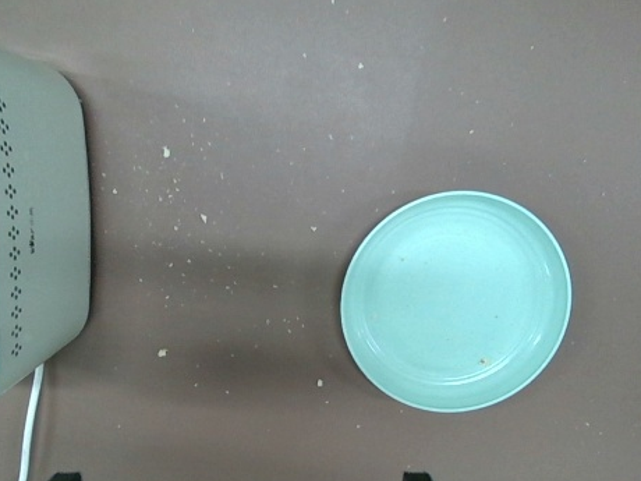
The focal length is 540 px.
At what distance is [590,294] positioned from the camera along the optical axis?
50.5cm

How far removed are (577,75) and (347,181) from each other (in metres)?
0.209

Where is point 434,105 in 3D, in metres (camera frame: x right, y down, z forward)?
(0.095, -0.114, 0.475)

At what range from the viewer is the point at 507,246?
0.490 m

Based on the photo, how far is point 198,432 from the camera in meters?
0.511

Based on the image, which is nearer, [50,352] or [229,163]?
[50,352]

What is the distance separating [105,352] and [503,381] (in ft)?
1.230

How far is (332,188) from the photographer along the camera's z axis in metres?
0.482

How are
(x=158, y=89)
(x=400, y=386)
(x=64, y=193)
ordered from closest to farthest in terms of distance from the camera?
(x=64, y=193), (x=158, y=89), (x=400, y=386)

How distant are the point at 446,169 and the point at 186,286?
255 mm

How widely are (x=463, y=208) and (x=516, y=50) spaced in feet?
0.445

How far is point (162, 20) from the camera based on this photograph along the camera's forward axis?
456 mm

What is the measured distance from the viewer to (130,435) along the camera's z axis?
50.8 centimetres

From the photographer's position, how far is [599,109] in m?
0.482

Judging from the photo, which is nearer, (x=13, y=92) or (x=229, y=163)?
(x=13, y=92)

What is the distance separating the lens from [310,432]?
1.690 ft

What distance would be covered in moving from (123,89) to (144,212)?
4.18 inches

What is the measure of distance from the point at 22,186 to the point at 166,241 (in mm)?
156

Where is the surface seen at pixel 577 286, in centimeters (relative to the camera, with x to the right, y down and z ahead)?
(23.1, 4.2, 50.4)

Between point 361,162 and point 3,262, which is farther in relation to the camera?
point 361,162

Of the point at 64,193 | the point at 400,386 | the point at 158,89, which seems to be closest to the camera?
the point at 64,193

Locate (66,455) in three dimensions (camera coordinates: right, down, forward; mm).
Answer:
(-256, 215, 509)

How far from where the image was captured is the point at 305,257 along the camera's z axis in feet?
1.607
